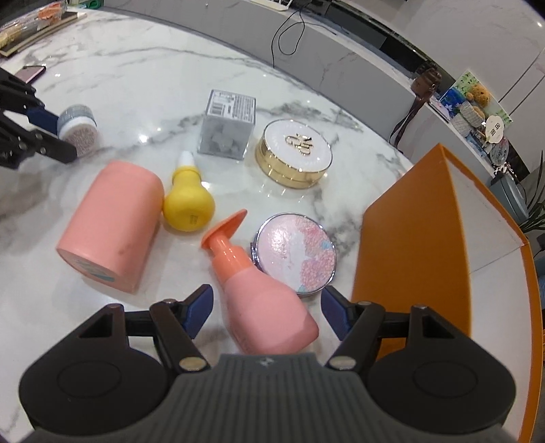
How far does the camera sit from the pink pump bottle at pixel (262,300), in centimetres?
~14.5 cm

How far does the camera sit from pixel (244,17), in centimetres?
~101.1 cm

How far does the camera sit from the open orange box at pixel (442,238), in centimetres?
~13.1 cm

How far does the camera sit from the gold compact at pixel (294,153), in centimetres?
~23.1 cm

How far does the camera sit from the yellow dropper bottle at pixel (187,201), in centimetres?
~16.6 cm

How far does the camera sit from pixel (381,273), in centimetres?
~18.2 cm

